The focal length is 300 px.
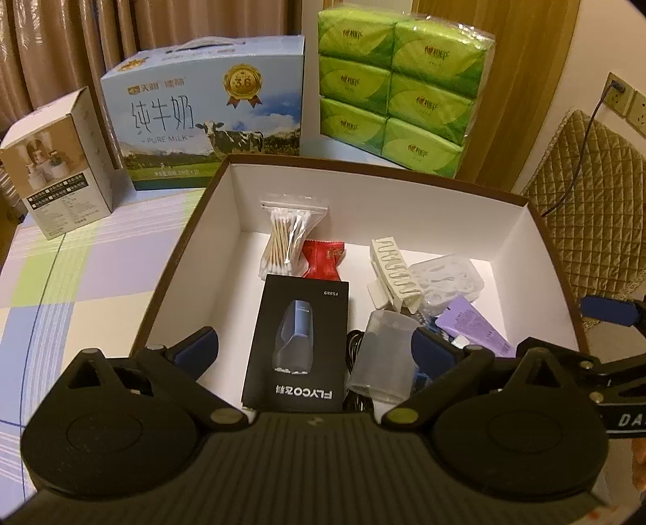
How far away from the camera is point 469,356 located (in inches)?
3.49

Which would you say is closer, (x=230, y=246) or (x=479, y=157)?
(x=230, y=246)

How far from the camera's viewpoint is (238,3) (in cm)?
83.4

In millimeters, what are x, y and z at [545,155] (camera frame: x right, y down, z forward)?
(596, -264, 578)

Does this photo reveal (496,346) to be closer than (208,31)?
Yes

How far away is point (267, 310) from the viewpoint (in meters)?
0.26

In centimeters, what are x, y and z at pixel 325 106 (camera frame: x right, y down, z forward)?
(1.8, -26.8, 48.8)

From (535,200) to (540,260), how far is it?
1.802 ft

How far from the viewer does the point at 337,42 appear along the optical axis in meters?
0.38

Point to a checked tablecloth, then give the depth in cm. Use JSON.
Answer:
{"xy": [73, 283], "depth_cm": 30.7}

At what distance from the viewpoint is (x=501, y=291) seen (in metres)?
0.33

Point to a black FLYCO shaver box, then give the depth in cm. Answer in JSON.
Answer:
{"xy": [300, 343], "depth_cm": 24.2}

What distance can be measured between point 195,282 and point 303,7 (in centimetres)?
117.5

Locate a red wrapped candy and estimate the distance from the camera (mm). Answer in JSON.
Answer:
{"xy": [323, 259], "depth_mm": 320}

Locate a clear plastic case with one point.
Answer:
(448, 283)

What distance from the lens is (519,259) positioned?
29.3 cm

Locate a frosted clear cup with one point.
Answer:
(382,360)

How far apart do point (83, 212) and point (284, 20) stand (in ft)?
3.45

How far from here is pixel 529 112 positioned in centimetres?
57.0

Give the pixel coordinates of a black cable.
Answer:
(355, 347)

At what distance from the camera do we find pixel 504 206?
0.29 metres

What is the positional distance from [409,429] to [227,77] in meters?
0.37

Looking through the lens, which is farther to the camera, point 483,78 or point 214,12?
point 214,12
